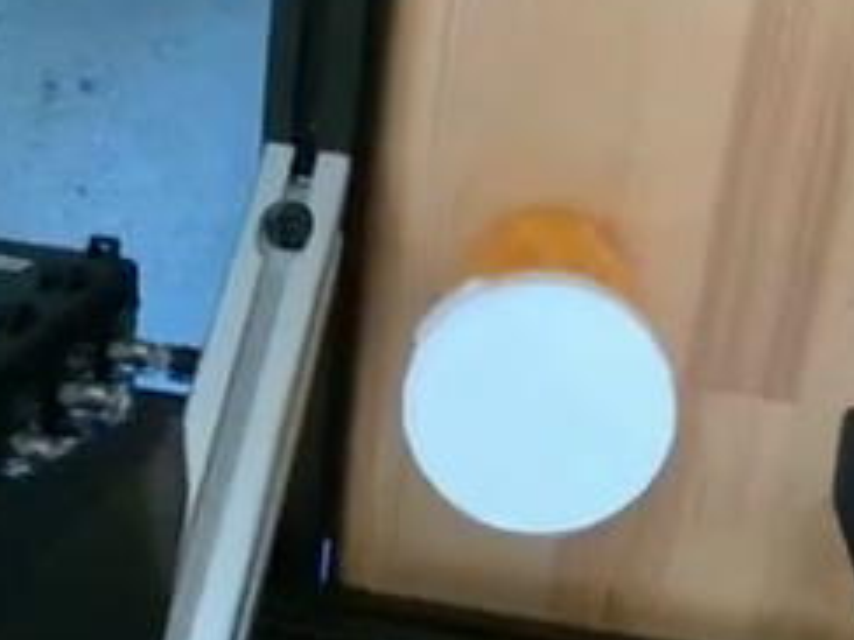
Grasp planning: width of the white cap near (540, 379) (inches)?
~1.7 in
